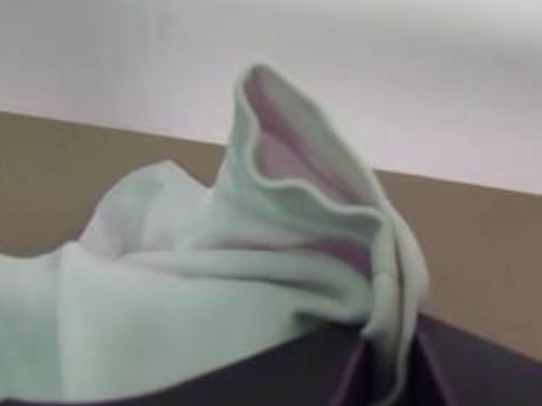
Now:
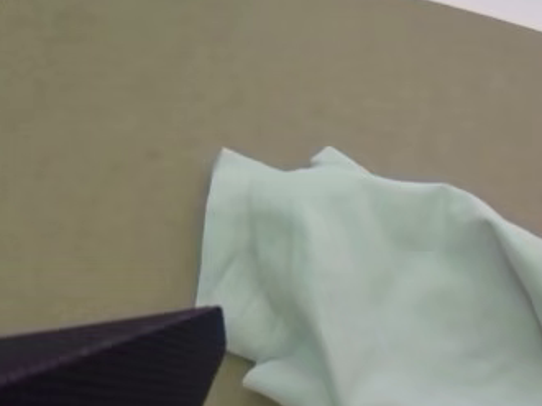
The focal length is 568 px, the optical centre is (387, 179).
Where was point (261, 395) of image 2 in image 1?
out of view
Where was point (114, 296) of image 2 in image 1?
out of view
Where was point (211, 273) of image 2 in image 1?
out of view
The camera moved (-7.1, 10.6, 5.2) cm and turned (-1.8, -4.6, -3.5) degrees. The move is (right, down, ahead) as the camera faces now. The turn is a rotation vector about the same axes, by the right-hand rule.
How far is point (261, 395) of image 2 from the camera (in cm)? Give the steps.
Same point in image 1: out of view, so can't triangulate
Depth by eye ≈ 27.3 cm
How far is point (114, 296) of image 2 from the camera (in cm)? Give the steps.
Same point in image 1: out of view, so can't triangulate
Depth by eye ≈ 28.0 cm
